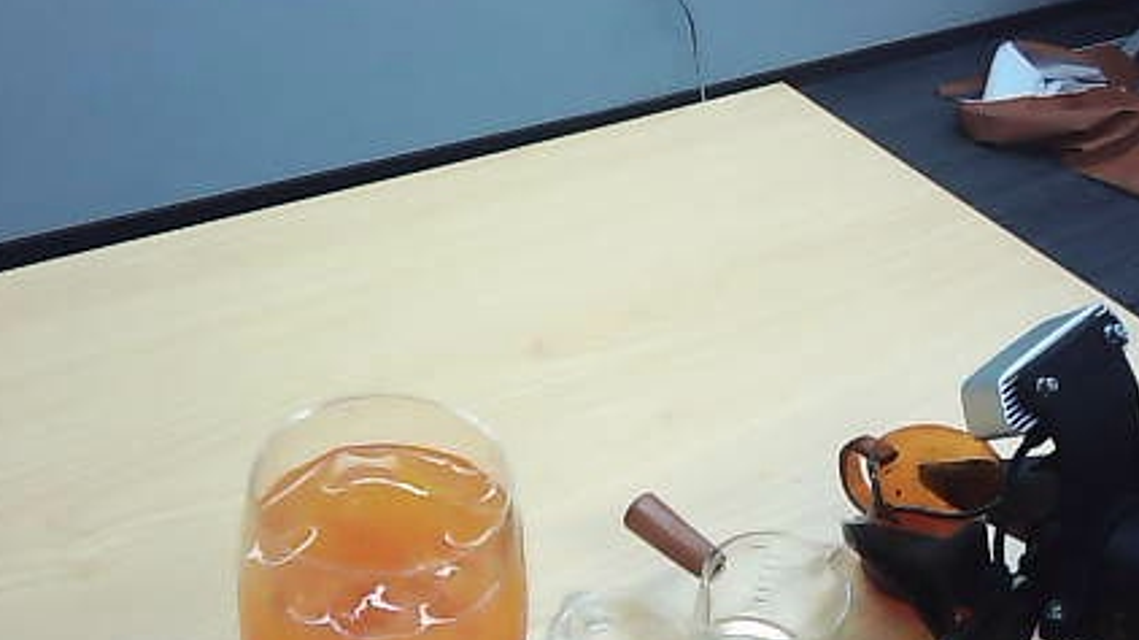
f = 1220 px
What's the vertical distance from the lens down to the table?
0.413 m.
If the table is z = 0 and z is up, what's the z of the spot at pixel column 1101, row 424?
0.138 m.
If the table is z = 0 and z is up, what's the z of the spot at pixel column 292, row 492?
0.186 m.
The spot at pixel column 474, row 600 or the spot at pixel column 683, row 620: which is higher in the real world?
The spot at pixel column 474, row 600.
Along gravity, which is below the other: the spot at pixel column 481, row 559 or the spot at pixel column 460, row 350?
The spot at pixel column 460, row 350.
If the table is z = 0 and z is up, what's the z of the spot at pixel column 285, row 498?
0.185 m.
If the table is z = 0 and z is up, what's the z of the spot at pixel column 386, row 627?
0.181 m.
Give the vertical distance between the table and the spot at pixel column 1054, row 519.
0.102 m.
